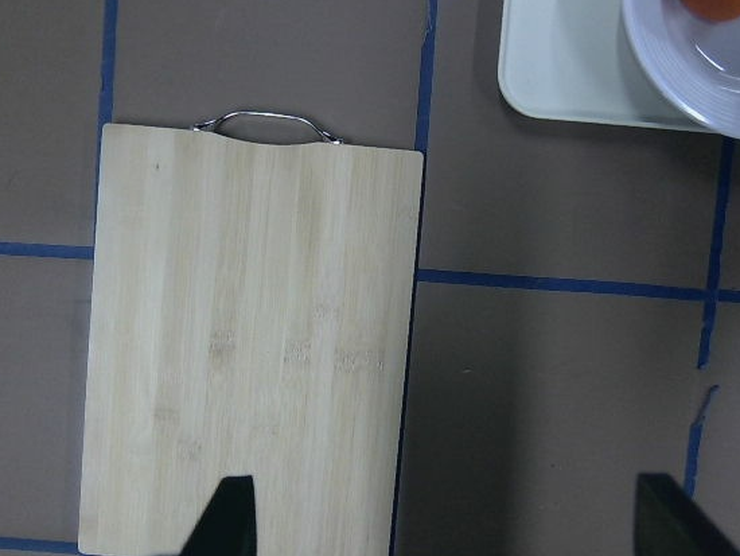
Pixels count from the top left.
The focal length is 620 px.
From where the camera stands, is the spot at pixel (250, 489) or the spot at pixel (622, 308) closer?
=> the spot at pixel (250, 489)
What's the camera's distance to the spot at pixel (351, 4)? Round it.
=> 47 centimetres
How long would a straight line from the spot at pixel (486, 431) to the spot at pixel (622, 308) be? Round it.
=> 14 centimetres
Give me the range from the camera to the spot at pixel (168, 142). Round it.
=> 47 centimetres
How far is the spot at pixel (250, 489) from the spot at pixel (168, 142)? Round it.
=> 38 centimetres
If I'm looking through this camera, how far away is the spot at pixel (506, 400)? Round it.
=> 49 centimetres
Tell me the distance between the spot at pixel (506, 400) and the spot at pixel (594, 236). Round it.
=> 15 centimetres
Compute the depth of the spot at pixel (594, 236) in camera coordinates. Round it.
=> 48 centimetres
